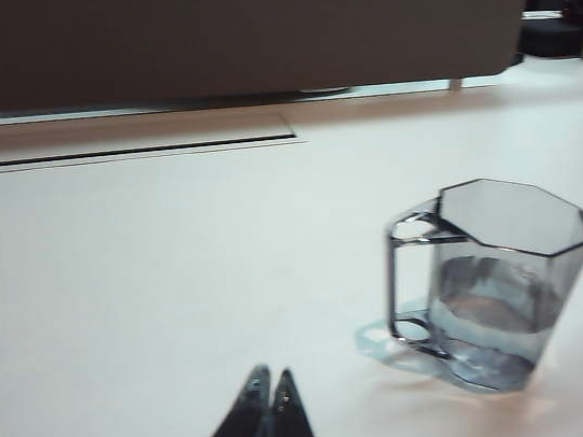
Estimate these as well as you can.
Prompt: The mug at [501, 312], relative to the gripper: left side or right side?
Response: right

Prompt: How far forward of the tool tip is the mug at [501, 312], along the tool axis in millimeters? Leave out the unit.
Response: 135

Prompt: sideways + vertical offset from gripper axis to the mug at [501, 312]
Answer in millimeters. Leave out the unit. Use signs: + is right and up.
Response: (105, -104)

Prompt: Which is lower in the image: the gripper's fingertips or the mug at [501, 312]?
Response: the gripper's fingertips

